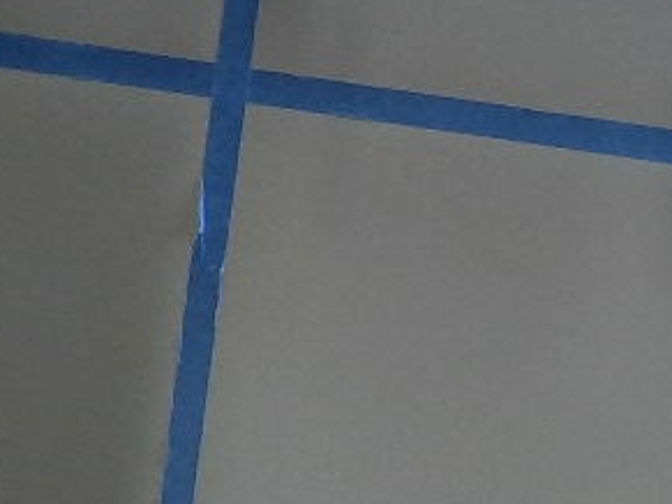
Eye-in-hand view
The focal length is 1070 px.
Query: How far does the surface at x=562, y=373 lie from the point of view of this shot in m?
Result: 0.311
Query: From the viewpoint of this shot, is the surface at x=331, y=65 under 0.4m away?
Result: yes
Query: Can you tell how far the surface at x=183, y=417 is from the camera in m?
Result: 0.315
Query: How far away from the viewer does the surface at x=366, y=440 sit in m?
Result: 0.314
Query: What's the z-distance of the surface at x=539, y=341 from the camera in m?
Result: 0.311
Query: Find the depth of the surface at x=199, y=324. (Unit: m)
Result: 0.314
